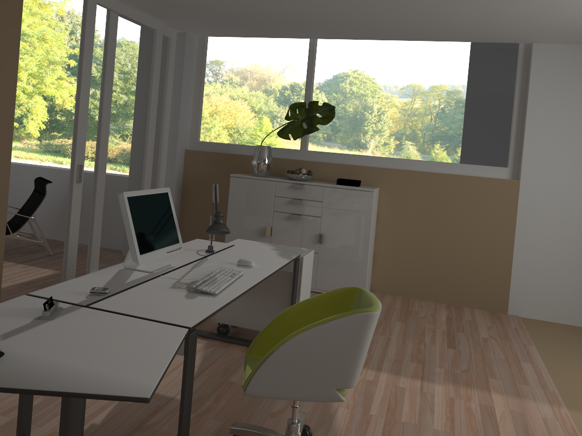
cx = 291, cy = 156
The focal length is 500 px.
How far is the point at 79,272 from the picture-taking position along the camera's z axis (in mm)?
4426

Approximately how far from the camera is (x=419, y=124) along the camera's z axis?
17.1 feet

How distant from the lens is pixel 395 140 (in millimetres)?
5270

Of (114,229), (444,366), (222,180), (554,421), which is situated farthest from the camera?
(222,180)

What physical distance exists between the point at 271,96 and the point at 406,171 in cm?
172

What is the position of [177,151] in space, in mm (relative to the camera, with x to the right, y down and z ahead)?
(-1294, -49, 5678)

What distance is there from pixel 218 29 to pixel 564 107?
3.53 m

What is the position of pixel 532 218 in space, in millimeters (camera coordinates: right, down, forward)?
(2310, 601, 4790)

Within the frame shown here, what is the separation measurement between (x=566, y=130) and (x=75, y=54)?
11360 millimetres

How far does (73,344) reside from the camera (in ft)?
5.63

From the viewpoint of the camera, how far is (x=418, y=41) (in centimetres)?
521

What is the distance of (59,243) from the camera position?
618cm

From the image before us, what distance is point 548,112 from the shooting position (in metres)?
4.76

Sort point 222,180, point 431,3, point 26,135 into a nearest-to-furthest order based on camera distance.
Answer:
point 431,3 → point 222,180 → point 26,135

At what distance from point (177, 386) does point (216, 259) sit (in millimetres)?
746

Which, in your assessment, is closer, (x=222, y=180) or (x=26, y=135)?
(x=222, y=180)

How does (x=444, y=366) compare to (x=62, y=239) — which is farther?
(x=62, y=239)

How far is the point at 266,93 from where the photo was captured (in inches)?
224

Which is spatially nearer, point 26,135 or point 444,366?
point 444,366

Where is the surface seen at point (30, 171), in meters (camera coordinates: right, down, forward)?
(-3.38, 0.20, 6.49)

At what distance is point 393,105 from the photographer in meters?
5.28

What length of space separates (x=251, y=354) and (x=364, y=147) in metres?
3.35

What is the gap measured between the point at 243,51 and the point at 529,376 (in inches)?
166
